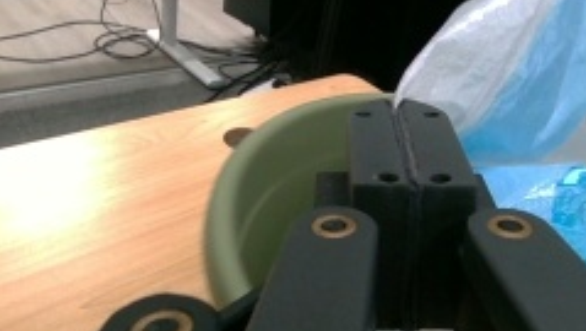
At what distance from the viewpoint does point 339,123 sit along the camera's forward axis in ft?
0.852

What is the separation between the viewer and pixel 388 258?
87mm

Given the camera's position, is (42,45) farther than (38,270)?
Yes

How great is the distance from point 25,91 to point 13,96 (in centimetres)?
4.2

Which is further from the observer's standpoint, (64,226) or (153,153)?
(153,153)

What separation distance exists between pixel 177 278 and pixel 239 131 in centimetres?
22.8

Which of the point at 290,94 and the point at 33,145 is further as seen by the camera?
the point at 290,94

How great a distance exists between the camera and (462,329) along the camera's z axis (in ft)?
0.276

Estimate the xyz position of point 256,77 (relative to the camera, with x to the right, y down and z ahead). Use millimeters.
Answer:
(-134, -341, 2093)

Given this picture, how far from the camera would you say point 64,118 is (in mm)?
1728

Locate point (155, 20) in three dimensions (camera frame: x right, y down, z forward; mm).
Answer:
(-588, -631, 2405)

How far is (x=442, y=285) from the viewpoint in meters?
0.088

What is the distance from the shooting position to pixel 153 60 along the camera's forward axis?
2119 mm

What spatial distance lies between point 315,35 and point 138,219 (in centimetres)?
150.4

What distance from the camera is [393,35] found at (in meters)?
1.753

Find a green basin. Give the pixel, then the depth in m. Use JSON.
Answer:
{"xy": [263, 192], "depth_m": 0.230}

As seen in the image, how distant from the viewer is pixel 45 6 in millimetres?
2364

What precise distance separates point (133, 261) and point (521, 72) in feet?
1.164
